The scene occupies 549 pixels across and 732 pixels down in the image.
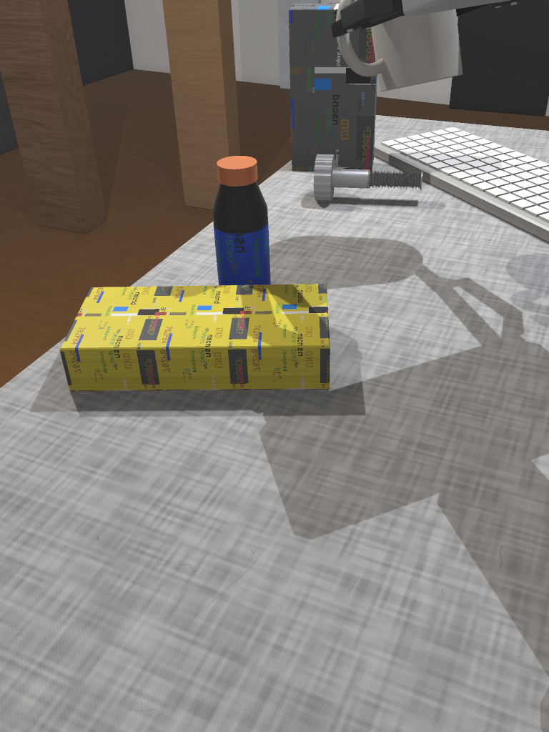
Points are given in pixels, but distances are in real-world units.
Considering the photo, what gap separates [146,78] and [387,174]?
3.790m

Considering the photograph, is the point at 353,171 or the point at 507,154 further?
the point at 507,154

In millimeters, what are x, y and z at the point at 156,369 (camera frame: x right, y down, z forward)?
(-81, 2, 493)

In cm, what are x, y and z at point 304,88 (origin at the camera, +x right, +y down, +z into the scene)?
(3.3, -30.9, 80.2)

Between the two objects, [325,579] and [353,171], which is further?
[353,171]

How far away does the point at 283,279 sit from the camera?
2.079 feet

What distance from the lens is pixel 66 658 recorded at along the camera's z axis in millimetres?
334

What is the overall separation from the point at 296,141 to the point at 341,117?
0.193 ft

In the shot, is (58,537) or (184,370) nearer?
(58,537)

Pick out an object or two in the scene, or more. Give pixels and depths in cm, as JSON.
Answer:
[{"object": "box", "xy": [200, 339], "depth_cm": 49.0}]

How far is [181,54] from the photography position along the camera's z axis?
2.236 m

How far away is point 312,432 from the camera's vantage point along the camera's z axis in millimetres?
461

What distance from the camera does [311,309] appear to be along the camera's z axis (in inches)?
20.35

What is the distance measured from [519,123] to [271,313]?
3081 millimetres

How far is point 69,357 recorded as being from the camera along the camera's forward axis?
49.0cm

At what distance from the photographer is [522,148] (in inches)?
35.36

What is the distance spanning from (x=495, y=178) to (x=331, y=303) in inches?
11.75

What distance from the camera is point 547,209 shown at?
2.296 ft
